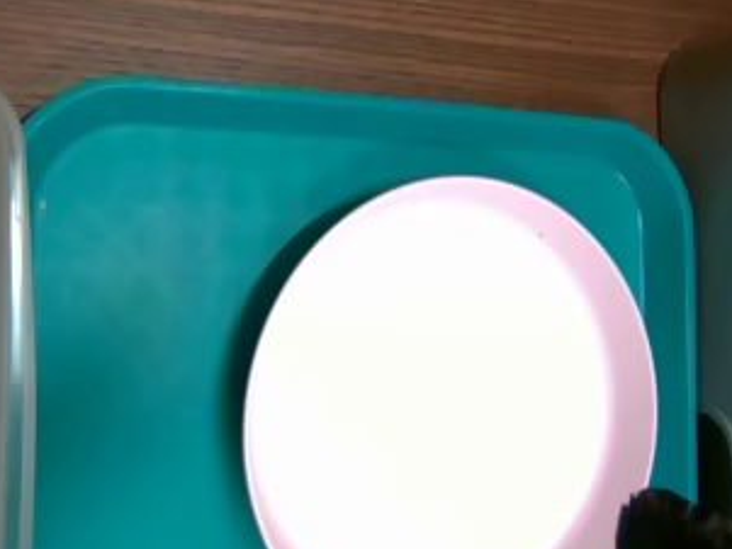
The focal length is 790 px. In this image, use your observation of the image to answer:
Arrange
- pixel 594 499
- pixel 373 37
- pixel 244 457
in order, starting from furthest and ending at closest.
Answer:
pixel 594 499 → pixel 373 37 → pixel 244 457

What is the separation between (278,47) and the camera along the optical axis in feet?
1.01

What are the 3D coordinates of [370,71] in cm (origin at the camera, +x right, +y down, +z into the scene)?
(0.1, -8.4, 32.7)

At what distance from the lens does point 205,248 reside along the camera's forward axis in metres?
0.29

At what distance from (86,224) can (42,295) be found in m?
0.03

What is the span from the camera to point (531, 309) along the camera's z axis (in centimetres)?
35.3

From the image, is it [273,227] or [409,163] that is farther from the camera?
[409,163]

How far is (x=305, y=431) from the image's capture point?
1.001ft

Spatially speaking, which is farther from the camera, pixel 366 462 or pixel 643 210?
pixel 643 210

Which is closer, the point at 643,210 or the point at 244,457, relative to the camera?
the point at 244,457

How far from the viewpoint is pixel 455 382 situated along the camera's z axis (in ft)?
1.11

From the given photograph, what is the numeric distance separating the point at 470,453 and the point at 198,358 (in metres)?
0.12

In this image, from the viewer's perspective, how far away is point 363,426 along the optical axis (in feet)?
1.04

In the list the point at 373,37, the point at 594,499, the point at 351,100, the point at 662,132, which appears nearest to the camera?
the point at 351,100

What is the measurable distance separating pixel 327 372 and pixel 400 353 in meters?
0.03

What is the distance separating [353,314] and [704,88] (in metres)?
0.20

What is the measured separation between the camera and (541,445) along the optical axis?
14.03 inches

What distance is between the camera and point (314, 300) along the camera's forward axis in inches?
12.08

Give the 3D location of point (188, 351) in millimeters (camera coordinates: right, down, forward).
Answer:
(-66, 28, 287)

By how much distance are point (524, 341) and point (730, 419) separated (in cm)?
9.9

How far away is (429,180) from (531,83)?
0.295 ft

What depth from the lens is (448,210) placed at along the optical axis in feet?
1.07

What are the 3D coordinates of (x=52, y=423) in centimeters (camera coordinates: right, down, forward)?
(-10.9, 5.2, 26.4)
